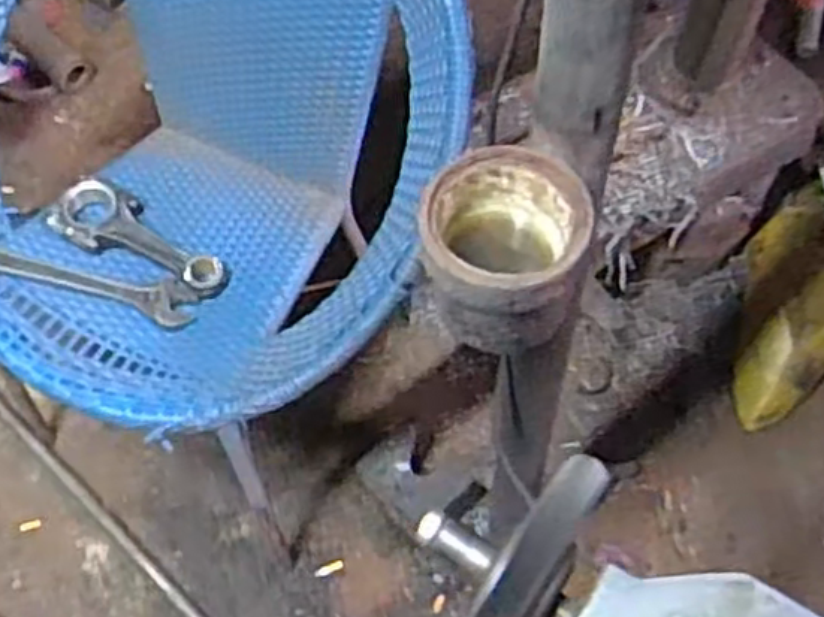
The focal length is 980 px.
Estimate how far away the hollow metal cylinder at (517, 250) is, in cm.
69.3
